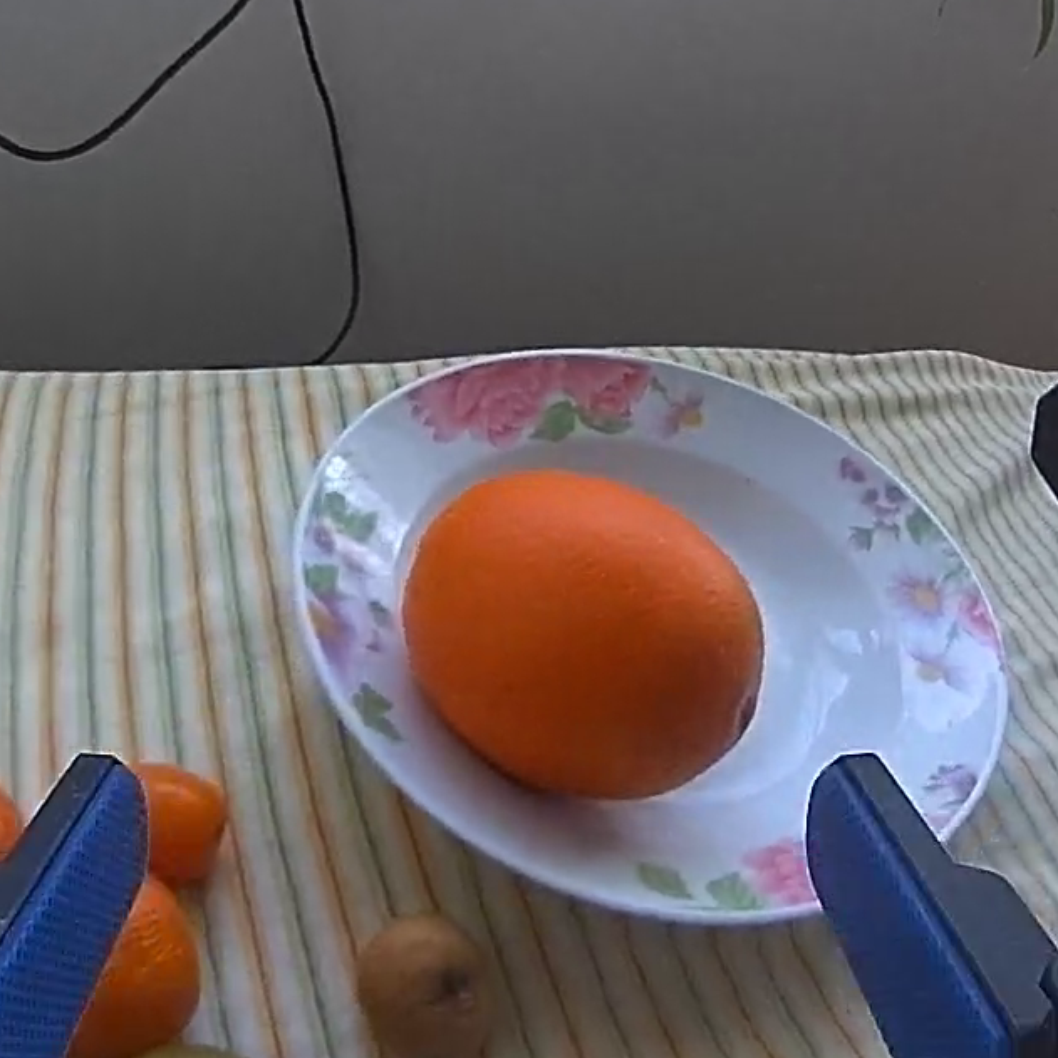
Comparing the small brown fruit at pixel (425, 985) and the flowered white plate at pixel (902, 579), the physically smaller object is the small brown fruit.
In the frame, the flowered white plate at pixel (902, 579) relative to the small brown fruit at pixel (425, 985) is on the right.
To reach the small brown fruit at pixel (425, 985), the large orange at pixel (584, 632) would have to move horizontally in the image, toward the left.
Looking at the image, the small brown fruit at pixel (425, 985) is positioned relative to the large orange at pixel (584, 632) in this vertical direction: down.
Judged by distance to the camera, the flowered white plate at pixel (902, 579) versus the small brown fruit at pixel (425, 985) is farther.
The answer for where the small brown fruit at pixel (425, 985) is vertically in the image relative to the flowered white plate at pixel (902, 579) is down.
